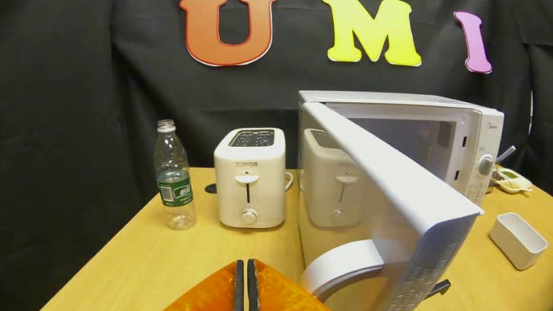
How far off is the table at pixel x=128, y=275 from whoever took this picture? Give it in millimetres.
286 millimeters
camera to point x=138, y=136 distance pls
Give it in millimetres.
706 millimeters
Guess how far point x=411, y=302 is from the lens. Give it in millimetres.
101 millimeters
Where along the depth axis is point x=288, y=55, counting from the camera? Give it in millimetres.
689 millimeters
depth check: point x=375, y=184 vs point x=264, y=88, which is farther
point x=264, y=88
